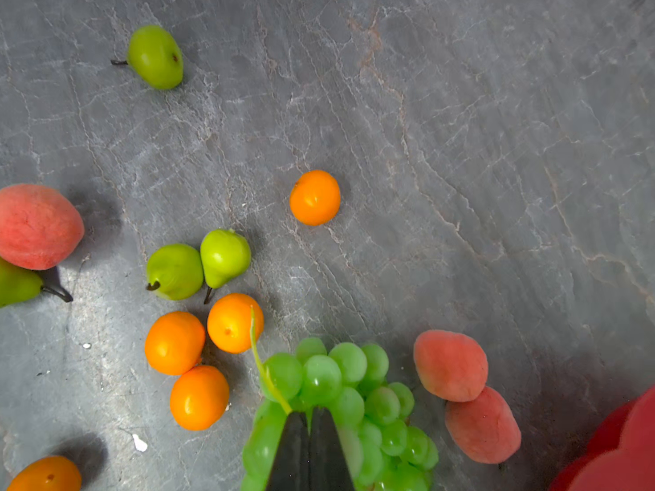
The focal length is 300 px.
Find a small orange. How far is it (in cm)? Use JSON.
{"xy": [314, 199], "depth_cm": 18.2}
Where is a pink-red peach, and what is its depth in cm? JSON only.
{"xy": [32, 225], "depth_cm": 15.0}
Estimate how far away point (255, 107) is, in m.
0.211
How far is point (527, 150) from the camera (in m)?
0.242
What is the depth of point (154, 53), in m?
0.176
